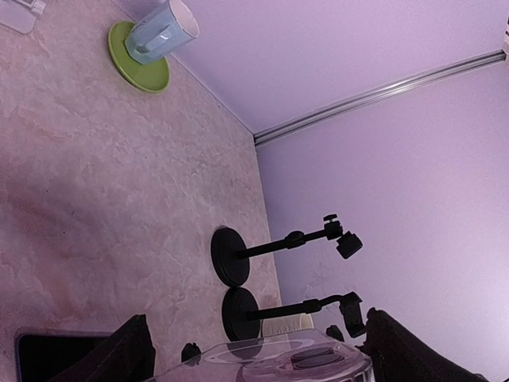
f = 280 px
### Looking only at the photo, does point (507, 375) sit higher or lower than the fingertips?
lower

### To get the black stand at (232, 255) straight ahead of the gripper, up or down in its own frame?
down

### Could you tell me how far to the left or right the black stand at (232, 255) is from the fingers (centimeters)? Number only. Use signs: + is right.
-4.1

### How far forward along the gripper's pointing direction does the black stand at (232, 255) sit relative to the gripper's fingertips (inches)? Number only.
13.3

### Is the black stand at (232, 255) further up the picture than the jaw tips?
yes

